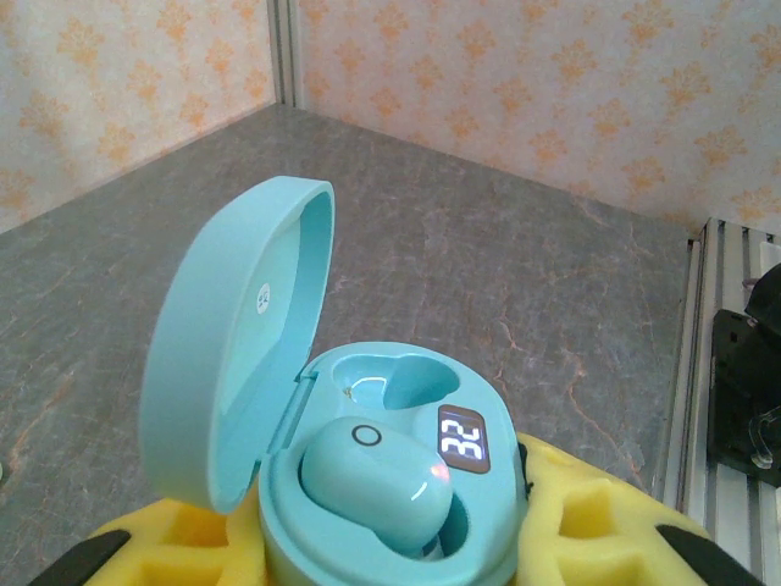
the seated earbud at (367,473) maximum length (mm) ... 22
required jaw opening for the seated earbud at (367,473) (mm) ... 14
